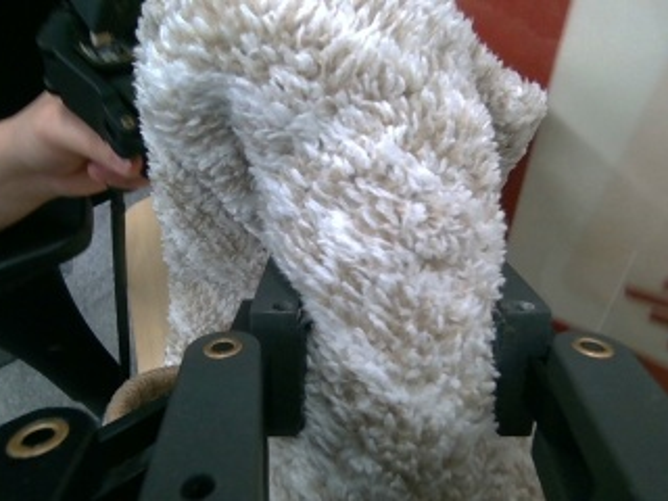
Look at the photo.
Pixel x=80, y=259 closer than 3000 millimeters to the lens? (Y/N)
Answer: Y.
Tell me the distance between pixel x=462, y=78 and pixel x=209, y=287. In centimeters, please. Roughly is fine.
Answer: Best guess: 9 centimeters.
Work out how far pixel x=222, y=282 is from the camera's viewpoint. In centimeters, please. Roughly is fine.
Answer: Pixel x=222, y=282 sits about 13 centimeters away.
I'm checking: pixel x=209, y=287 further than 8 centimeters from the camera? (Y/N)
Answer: Y.
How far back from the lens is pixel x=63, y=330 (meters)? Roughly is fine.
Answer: Depth: 0.45 meters.
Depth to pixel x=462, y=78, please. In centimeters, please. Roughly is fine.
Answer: About 8 centimeters.
